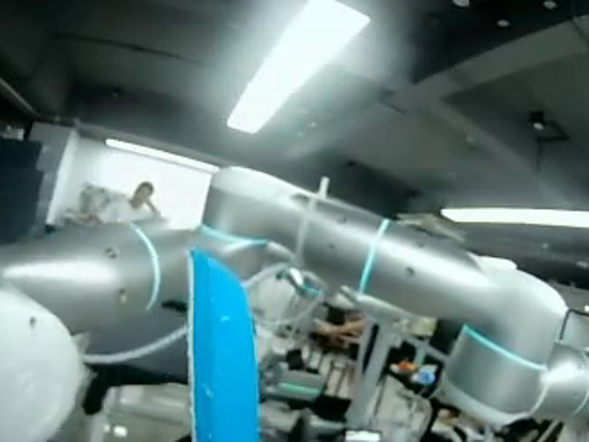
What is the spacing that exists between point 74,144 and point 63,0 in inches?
83.67

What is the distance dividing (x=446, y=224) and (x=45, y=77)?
551.2 cm

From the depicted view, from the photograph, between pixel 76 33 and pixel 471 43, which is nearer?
pixel 471 43

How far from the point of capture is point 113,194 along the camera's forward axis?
4.233m

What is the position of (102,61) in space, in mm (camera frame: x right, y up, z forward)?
(-2008, 1899, 3605)

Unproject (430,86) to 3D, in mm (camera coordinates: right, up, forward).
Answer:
(965, 961, 2424)

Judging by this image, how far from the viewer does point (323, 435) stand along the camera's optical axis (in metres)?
2.097

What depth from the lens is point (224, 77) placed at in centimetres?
363.0

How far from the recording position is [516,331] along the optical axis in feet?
1.245

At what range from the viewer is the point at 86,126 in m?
4.238

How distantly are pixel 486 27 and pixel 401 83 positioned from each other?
2.828 ft

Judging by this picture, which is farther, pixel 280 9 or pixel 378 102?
pixel 378 102

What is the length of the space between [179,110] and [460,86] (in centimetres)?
342.4

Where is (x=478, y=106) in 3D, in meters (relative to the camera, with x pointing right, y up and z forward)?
(1.562, 1.016, 2.831)

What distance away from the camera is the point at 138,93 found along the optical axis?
427.1 cm

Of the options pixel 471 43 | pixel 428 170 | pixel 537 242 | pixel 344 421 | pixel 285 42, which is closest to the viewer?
pixel 285 42

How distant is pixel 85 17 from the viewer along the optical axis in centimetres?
280.0

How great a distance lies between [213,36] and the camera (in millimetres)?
2955

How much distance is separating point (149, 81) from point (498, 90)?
3526mm

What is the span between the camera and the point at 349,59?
270.2cm

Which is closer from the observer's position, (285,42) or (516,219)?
(285,42)

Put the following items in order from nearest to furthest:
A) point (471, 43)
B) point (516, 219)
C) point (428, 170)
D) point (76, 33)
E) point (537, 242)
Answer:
1. point (471, 43)
2. point (76, 33)
3. point (516, 219)
4. point (428, 170)
5. point (537, 242)

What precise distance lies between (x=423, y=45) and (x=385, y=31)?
277 mm
